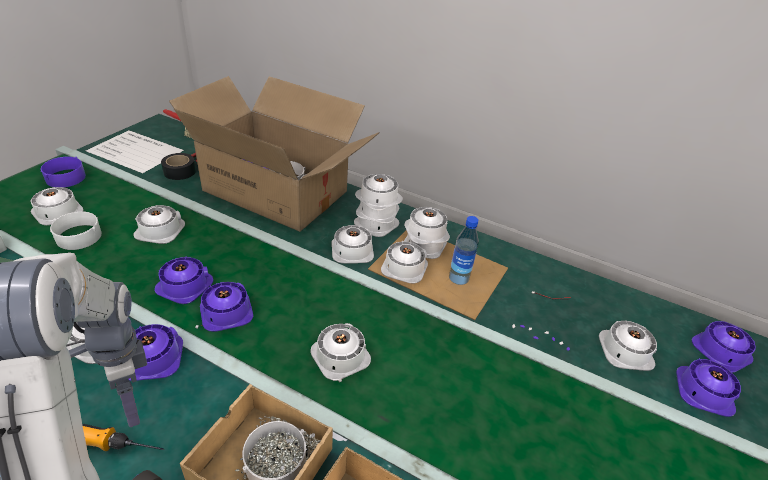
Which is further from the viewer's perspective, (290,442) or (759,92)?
(759,92)

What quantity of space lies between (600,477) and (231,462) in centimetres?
79.0

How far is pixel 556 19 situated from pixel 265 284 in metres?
1.745

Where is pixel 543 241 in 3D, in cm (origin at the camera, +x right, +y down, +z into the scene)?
(90.0, 0.8, 285.8)

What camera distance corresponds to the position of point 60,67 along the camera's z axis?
2697mm

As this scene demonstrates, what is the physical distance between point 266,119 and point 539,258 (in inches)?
43.35

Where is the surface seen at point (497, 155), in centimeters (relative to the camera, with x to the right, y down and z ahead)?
(61.1, -45.5, 272.7)

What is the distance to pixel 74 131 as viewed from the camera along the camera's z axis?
2894 millimetres

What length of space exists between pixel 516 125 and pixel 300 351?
1.795 metres

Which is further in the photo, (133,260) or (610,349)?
(133,260)

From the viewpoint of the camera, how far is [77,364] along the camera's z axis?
121.5 cm

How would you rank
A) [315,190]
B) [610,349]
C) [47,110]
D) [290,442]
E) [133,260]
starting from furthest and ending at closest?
[47,110]
[315,190]
[133,260]
[610,349]
[290,442]

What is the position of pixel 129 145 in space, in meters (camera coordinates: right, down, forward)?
(-1.016, -0.377, 2.021)

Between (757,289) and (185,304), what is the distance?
2574 millimetres

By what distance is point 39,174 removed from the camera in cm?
181.3

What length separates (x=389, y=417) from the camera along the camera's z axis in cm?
116.9

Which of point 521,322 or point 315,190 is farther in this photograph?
point 315,190

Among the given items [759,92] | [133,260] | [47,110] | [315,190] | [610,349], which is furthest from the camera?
[47,110]

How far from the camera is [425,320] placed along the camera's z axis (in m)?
1.413

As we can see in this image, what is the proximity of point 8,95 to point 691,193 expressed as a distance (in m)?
3.342

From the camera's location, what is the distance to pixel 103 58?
113.89 inches

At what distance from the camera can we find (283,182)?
1589 mm

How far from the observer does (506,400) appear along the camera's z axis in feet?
4.034
